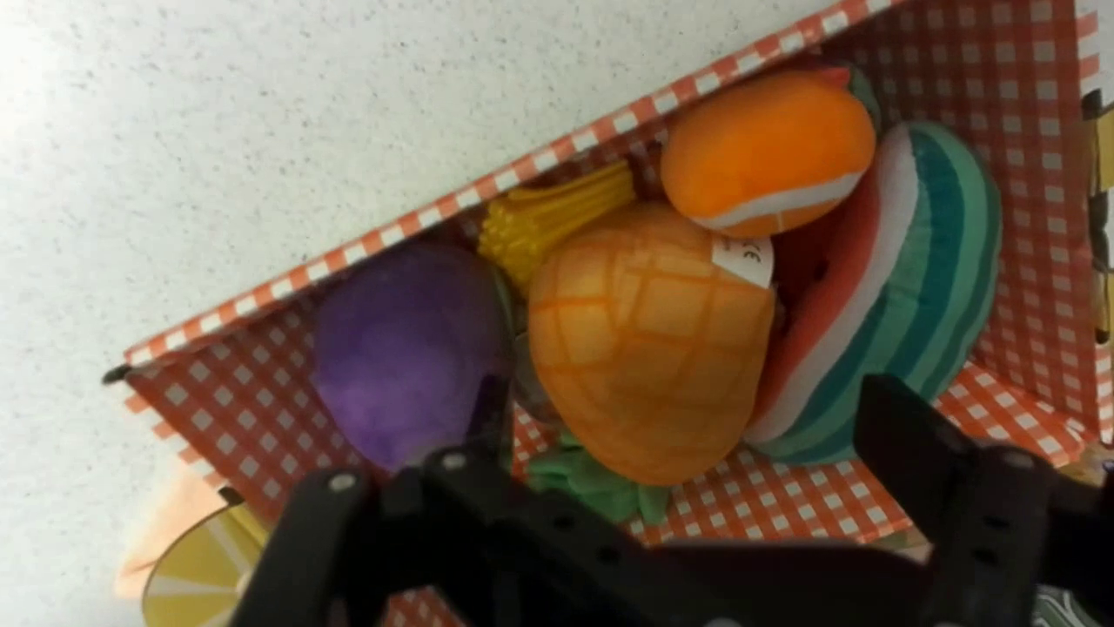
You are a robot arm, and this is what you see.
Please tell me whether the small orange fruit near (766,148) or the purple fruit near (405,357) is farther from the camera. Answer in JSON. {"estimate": "purple fruit"}
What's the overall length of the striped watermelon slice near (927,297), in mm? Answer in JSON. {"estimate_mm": 114}
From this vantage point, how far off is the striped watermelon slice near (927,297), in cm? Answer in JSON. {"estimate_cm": 18.3}
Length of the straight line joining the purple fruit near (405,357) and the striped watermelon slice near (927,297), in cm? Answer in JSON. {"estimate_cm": 15.8}
